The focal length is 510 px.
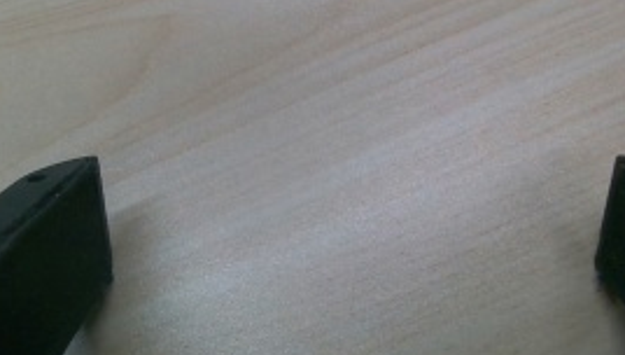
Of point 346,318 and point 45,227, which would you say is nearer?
point 45,227

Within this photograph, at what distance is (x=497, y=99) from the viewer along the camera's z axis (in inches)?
4.68

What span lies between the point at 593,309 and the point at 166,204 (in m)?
0.09

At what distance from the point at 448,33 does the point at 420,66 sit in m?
0.01

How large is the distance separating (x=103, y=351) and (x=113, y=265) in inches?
0.62

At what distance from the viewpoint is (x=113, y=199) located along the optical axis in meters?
0.11

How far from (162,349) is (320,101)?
0.202 ft

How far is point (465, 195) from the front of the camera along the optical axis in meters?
0.11

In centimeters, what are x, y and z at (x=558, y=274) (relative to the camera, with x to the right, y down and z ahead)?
(4.9, 1.9, 10.3)

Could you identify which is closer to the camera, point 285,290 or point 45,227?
point 45,227

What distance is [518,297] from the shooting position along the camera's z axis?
0.10m

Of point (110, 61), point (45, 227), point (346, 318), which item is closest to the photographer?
point (45, 227)

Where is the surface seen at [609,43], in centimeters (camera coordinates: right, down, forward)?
(7.5, -3.4, 12.6)

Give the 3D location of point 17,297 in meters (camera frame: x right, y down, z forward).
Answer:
(-0.037, 0.015, 0.063)

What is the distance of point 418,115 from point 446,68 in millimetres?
15

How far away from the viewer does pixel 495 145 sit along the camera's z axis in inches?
4.49

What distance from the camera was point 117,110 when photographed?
0.11 m

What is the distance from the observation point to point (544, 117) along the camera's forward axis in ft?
0.39

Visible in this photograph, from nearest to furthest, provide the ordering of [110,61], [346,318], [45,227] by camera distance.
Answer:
[45,227] → [346,318] → [110,61]

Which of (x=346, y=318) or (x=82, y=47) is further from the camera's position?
(x=82, y=47)

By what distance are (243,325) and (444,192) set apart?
50 millimetres

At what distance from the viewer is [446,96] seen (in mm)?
118

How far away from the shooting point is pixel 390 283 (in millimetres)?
102
